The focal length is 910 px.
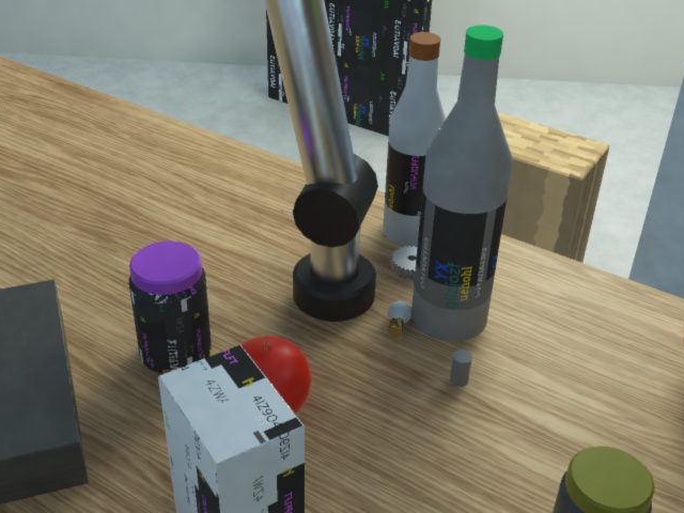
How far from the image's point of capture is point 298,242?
1012mm

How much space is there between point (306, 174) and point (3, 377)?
0.318m

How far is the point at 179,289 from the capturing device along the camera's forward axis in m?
0.780

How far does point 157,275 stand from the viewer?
2.554 feet

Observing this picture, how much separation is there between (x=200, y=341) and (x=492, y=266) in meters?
0.278

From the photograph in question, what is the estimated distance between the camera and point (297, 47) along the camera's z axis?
0.756 meters

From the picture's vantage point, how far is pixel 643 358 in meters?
0.875

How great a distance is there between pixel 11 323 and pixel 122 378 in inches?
4.38

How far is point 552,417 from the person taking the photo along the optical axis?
810 mm

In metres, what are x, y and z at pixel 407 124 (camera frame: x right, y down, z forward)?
(0.067, -0.134, 0.928)

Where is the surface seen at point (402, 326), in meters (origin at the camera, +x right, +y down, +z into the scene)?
(0.058, 0.068, 0.882)

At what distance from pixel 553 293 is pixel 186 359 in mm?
386

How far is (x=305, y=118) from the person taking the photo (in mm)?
792

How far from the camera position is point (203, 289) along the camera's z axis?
805mm

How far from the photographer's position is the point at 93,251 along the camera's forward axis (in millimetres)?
988

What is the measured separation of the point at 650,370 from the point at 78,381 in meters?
0.533

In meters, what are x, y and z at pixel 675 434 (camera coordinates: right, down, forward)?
(0.290, 0.155, 0.798)
